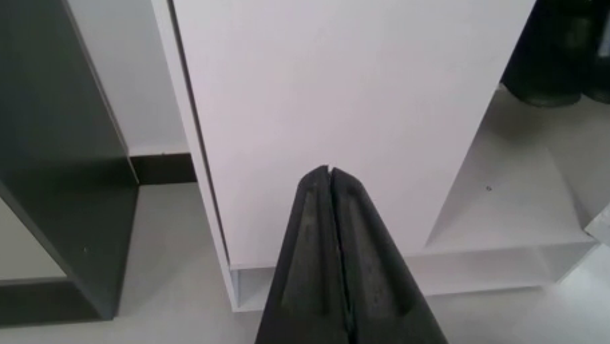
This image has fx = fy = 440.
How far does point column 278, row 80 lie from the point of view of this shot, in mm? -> 321
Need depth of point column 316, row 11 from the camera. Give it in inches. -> 11.3
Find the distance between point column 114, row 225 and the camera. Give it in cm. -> 60.9
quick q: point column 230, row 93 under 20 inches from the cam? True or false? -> True.
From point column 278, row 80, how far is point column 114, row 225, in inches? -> 16.0
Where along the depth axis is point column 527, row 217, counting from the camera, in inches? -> 21.2
